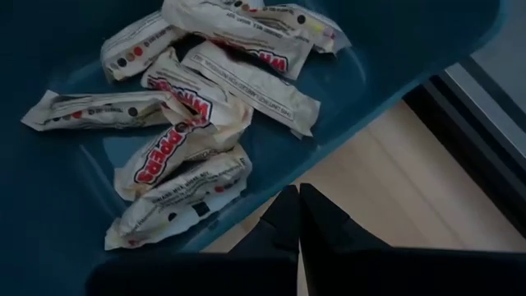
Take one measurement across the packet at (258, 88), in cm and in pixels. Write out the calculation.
Real size ≈ 8.2 cm
Endpoints: (189, 50), (316, 121)
Size in pixels = √((316 − 189)² + (121 − 50)²) = 145 px
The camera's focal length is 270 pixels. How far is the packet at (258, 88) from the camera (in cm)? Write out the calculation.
Depth = focal length × real size ÷ size in pixels = 270 × 8.2 ÷ 145 = 15.3 cm
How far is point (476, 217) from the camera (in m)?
0.16
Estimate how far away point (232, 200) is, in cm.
14.4
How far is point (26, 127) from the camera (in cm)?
14.0
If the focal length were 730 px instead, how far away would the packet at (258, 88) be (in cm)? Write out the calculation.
Depth = focal length × real size ÷ size in pixels = 730 × 8.2 ÷ 145 = 41.3 cm
